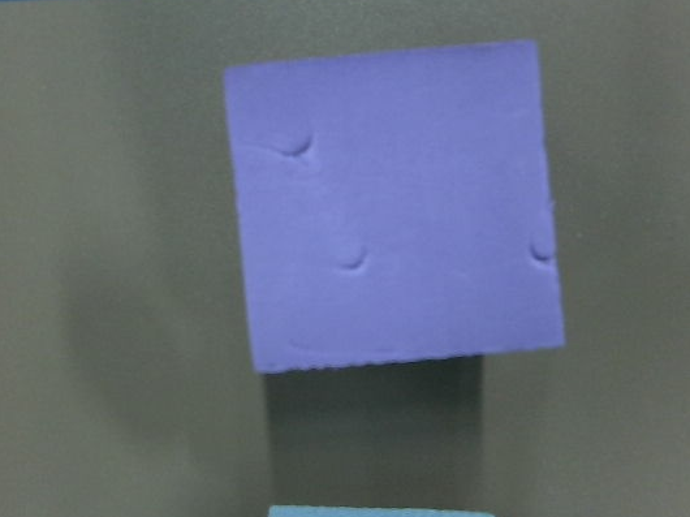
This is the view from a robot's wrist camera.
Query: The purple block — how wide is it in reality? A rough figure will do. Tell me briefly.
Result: 58 mm wide.
